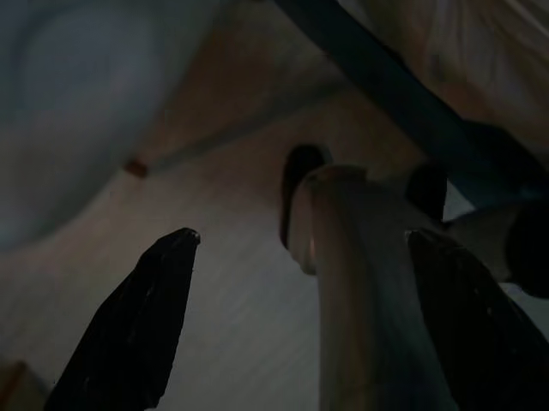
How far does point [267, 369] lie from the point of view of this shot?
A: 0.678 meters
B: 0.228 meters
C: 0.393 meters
A
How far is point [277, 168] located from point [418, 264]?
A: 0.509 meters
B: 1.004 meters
A
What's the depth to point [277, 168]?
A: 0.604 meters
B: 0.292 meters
A
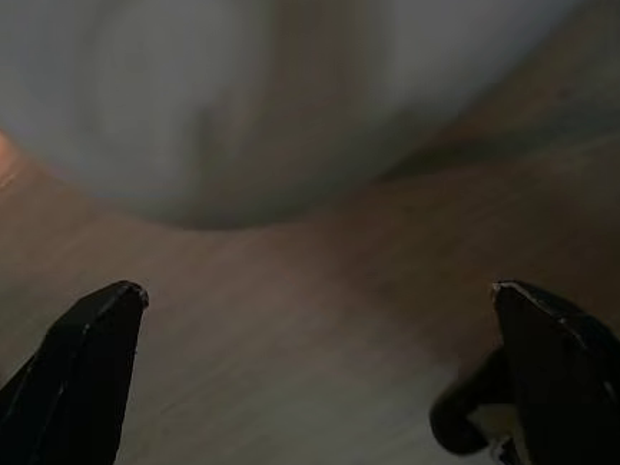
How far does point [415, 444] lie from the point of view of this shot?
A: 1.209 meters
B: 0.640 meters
B
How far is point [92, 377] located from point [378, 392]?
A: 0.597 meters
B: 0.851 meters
A
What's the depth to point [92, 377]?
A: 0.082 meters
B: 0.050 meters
A
